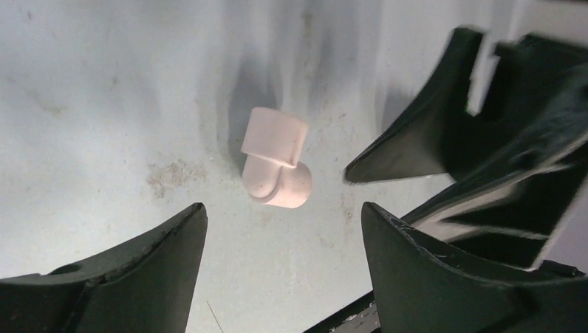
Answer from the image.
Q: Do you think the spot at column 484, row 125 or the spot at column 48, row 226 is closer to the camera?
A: the spot at column 48, row 226
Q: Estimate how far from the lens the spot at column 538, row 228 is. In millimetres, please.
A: about 154 mm
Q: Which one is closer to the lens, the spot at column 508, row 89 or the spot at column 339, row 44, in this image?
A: the spot at column 508, row 89
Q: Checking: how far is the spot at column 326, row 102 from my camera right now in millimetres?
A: about 257 mm
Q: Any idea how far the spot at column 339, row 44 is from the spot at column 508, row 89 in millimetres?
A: about 124 mm
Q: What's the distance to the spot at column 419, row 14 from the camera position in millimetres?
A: about 323 mm
